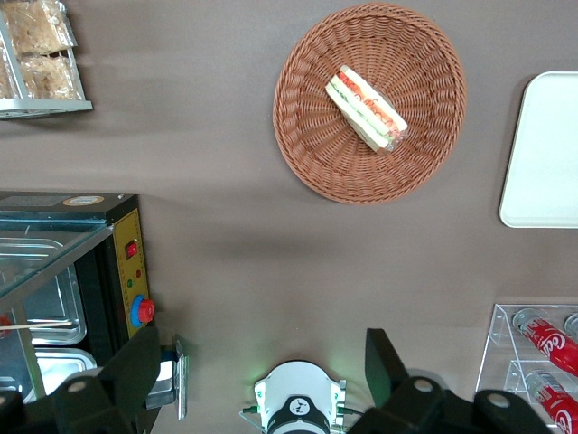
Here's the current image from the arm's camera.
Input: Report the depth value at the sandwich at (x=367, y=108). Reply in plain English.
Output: 499 millimetres or so.
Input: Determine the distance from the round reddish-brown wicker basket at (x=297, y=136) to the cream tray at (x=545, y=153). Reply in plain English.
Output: That's roughly 433 millimetres.
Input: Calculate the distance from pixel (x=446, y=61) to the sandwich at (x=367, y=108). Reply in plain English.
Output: Best guess: 144 millimetres.
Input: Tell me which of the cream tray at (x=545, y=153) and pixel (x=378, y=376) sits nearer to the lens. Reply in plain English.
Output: Pretty sure it's pixel (x=378, y=376).
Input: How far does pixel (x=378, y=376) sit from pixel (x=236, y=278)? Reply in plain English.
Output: My estimate is 585 millimetres.
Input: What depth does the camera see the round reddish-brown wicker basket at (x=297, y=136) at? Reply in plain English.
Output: The camera is 578 millimetres from the round reddish-brown wicker basket at (x=297, y=136).
